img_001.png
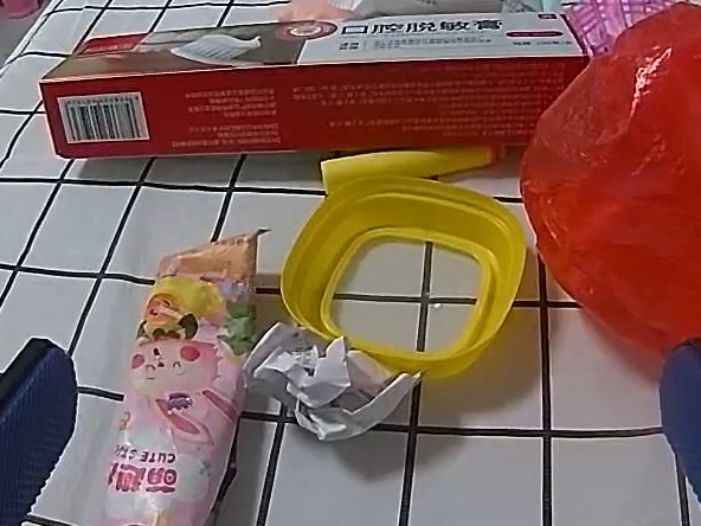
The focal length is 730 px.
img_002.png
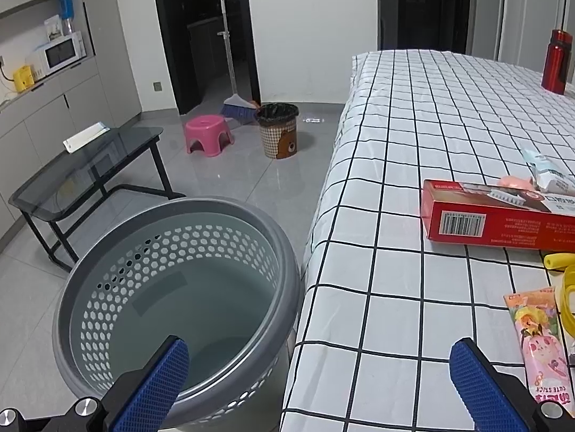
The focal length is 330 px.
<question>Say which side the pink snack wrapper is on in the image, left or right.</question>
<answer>right</answer>
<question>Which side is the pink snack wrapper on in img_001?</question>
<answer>left</answer>
